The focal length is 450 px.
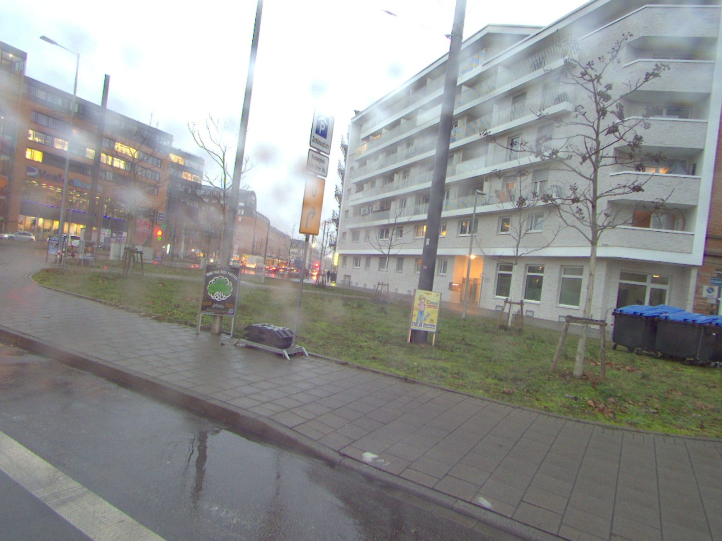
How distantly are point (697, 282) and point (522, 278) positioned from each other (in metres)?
9.40

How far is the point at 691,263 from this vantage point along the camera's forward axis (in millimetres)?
22877

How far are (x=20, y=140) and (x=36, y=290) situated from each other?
84.5 meters

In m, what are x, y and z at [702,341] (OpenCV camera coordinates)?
(9.59, 1.91, 12.64)

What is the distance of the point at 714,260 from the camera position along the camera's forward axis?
75.7ft

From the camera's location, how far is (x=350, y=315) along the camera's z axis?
14.8 metres

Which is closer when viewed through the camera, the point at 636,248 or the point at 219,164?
the point at 219,164

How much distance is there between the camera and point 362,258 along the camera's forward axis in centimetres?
5334

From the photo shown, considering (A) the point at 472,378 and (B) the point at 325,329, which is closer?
(A) the point at 472,378

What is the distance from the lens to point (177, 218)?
6411 cm

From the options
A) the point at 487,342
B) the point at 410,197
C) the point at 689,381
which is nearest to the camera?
the point at 689,381

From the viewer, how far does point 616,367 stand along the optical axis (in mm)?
10402

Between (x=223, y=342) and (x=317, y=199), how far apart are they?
9.70ft

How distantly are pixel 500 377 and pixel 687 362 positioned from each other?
335 inches

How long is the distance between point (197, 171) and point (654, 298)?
89.2ft

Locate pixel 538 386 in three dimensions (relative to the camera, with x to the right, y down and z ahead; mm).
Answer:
(2900, 1825, 7303)

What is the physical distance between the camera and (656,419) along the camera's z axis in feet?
20.2

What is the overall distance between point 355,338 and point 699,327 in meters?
9.88

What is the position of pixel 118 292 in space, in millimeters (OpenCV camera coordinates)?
(-6951, 603, 12641)

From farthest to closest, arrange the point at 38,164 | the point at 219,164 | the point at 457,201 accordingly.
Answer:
the point at 38,164 > the point at 457,201 > the point at 219,164

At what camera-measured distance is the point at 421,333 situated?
33.1 ft

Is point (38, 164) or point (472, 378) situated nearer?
point (472, 378)

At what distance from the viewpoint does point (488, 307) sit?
32.6 meters
